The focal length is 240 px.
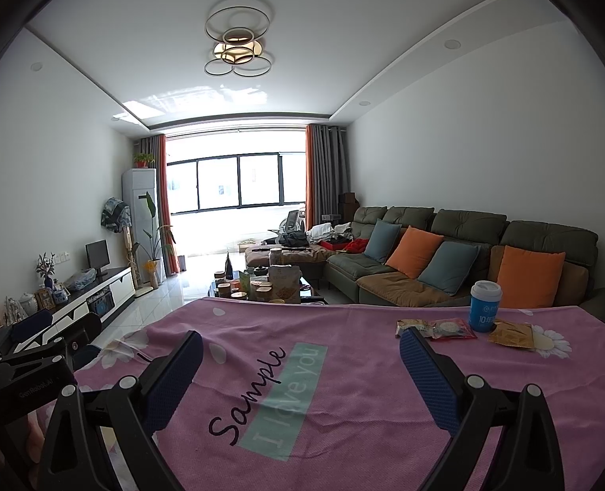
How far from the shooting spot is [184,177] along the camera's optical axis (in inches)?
177.52

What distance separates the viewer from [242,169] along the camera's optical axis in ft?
15.815

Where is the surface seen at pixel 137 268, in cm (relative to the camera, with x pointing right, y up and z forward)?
(-217.2, -25.4, 265.0)

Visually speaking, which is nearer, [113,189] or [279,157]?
[113,189]

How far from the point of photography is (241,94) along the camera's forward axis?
240.3cm

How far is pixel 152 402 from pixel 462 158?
2121 mm

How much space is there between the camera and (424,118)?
6.230 ft

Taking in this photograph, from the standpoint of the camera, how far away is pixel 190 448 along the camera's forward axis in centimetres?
14.2

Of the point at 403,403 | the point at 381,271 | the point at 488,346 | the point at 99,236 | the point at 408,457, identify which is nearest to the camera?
the point at 408,457

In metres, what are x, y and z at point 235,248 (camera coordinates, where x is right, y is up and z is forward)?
(-1.341, -0.045, 4.753)

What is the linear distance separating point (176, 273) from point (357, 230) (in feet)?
9.029

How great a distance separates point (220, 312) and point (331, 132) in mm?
3772

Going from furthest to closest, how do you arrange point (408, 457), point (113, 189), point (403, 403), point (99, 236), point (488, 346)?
1. point (113, 189)
2. point (99, 236)
3. point (488, 346)
4. point (403, 403)
5. point (408, 457)

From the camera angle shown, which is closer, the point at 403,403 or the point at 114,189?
the point at 403,403

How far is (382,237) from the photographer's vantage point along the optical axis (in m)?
2.155

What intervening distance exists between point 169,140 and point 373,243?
3.476 m

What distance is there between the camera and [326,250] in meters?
2.567

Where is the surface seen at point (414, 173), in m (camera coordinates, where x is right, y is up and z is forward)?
(1.118, 0.745, 2.195)

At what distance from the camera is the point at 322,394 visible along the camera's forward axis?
0.727 ft

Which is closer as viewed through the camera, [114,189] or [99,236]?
[99,236]

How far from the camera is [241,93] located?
7.782 ft

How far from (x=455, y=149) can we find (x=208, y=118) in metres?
3.063

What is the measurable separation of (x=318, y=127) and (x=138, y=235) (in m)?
3.099
